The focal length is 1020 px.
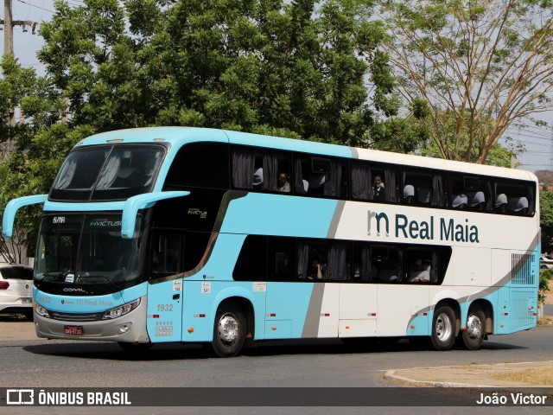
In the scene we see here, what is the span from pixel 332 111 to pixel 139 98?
562cm

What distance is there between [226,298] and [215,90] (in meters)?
11.0

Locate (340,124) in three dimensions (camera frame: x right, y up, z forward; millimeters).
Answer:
(1894, 2454, 30047)

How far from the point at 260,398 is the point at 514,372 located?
15.9 feet

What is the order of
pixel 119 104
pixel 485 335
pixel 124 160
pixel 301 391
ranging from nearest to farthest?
pixel 301 391 < pixel 124 160 < pixel 485 335 < pixel 119 104

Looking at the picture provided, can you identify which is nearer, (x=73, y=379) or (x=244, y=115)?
(x=73, y=379)

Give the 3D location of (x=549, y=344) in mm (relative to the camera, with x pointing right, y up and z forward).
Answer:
(6991, -3512, 26188)

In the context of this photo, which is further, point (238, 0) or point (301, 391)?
point (238, 0)

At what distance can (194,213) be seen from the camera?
17859 mm

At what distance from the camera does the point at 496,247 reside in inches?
952

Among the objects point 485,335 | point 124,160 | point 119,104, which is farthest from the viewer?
point 119,104

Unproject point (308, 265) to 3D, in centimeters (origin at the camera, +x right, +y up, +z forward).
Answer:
(64, -115, 2009)

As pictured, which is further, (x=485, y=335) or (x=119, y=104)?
(x=119, y=104)

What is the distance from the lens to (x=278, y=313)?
765 inches

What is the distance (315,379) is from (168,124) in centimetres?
1432

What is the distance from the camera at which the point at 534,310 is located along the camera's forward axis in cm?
2544

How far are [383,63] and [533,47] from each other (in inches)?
311

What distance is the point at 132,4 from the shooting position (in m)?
30.3

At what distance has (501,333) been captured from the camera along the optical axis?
80.0 feet

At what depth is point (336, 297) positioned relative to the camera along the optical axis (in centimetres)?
2059

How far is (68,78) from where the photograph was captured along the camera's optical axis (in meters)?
29.5

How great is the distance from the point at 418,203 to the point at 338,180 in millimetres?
2574

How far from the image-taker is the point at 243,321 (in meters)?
18.9
